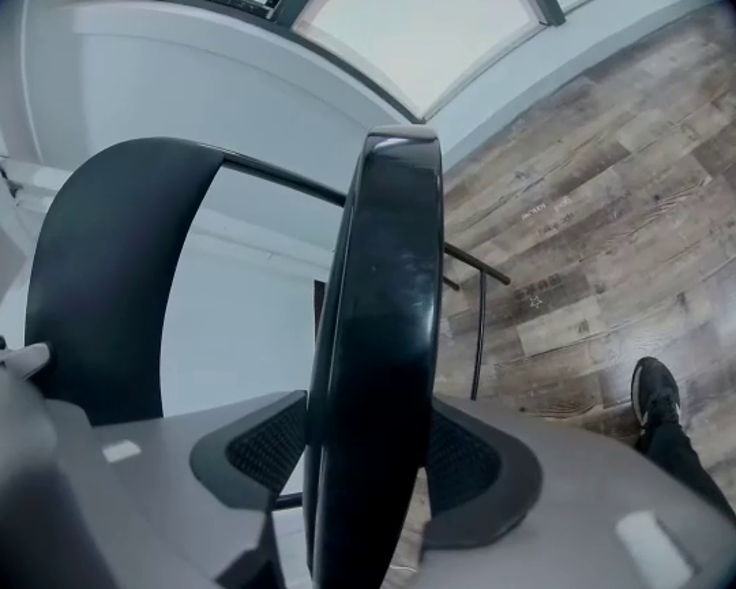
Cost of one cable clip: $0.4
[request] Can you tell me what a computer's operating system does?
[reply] It manages the computer's hardware and lets other programs run on it.
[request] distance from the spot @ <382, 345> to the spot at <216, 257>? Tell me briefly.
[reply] roughly 140.9cm
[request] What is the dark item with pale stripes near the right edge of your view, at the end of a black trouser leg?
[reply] A shoe
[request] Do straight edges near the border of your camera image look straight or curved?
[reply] Many of them look curved, as they would through a wide-angle lens.
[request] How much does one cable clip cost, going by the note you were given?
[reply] One cable clip costs $0.4.
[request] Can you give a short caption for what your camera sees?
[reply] Gripper around a glossy black object indoors
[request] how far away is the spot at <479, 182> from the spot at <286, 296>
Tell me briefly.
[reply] About 127.5cm, straight-line.
